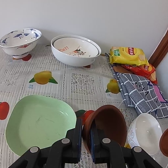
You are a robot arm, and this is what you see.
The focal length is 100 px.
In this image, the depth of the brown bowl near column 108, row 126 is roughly 13 cm.
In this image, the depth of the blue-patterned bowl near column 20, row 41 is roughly 37 cm.
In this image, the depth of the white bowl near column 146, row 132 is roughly 24 cm.
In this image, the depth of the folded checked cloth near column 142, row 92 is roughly 35 cm.
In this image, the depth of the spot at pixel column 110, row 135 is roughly 12 cm.
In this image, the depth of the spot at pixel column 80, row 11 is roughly 37 cm.
